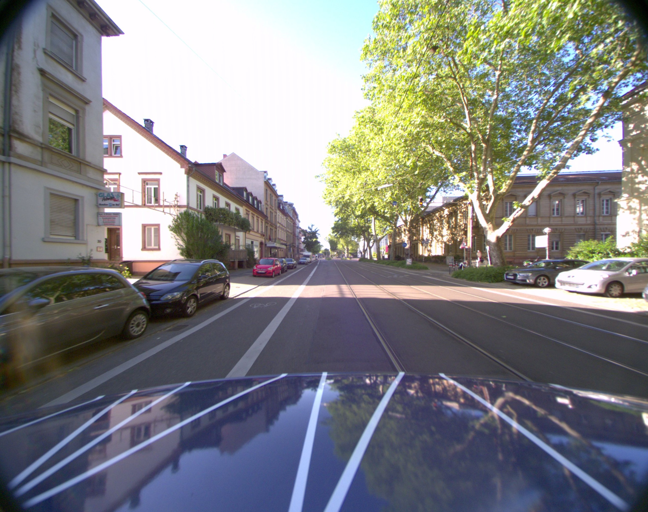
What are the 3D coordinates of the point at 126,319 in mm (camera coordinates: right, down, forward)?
(-3938, 1195, 4498)

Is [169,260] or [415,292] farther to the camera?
[169,260]

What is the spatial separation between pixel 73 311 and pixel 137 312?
1.23 m

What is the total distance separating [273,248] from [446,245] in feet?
107

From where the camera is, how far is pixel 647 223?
15.3 meters

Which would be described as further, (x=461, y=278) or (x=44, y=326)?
(x=461, y=278)

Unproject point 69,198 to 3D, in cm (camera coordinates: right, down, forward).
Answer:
(-1026, -240, 913)

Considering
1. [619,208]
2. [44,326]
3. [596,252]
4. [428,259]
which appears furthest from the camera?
[428,259]

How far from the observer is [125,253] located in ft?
55.3

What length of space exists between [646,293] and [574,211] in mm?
30521

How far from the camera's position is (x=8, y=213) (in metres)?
7.38

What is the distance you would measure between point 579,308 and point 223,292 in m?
12.4

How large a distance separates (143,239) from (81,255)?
319 inches

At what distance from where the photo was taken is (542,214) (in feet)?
93.4

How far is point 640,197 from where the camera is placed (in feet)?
51.1

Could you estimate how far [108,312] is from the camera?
413 cm

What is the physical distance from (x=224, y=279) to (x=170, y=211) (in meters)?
11.4

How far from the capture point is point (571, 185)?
27803 mm

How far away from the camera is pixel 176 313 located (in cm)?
598

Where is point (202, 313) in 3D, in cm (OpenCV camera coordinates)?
(-404, 179, 749)

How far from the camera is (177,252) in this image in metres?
16.9

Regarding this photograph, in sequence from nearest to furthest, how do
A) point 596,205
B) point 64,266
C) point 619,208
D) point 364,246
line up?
point 64,266
point 619,208
point 596,205
point 364,246

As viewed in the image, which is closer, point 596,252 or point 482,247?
point 596,252
